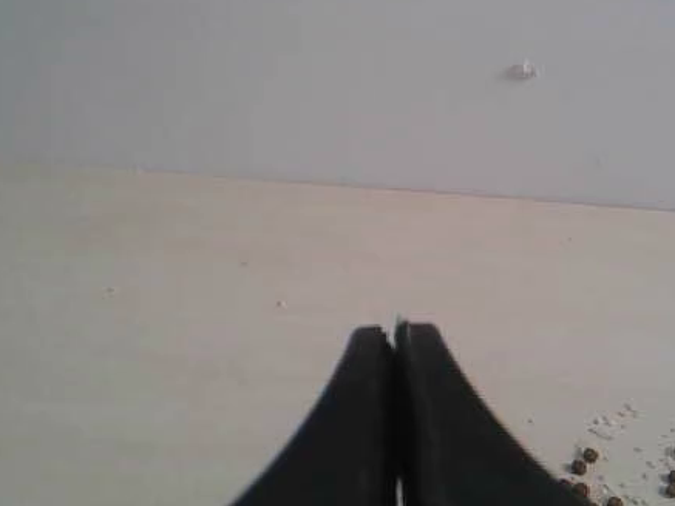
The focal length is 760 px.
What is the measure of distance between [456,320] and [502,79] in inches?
9.49

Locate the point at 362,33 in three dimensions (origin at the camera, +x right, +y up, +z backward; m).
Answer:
(0.021, 0.187, -0.632)

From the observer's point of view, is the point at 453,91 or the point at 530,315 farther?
the point at 453,91

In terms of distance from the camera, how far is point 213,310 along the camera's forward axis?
522mm

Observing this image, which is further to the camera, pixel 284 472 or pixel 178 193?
pixel 178 193

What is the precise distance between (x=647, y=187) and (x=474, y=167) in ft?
0.544

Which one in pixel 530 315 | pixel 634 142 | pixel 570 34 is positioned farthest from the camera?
pixel 634 142

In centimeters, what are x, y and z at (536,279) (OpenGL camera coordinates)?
(15.4, -2.1, -58.4)

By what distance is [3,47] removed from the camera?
655 millimetres

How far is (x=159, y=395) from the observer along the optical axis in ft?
1.464

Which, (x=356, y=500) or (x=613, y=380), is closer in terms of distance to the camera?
(x=356, y=500)

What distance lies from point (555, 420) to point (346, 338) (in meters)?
0.139

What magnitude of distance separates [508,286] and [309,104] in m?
0.242

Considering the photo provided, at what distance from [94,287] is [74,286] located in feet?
0.045

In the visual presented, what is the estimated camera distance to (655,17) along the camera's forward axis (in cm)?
61.3

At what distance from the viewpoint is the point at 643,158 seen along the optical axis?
68.6 cm

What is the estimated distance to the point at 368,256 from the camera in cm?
60.0

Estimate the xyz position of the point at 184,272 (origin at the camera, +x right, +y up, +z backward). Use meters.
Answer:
(-0.110, -0.013, -0.563)

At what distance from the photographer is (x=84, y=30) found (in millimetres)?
643

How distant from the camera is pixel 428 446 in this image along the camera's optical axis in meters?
0.083

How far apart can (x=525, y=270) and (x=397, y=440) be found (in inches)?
20.21

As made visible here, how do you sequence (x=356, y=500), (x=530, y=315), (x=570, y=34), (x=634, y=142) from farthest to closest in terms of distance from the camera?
(x=634, y=142) > (x=570, y=34) > (x=530, y=315) > (x=356, y=500)

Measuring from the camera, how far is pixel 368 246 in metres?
0.615
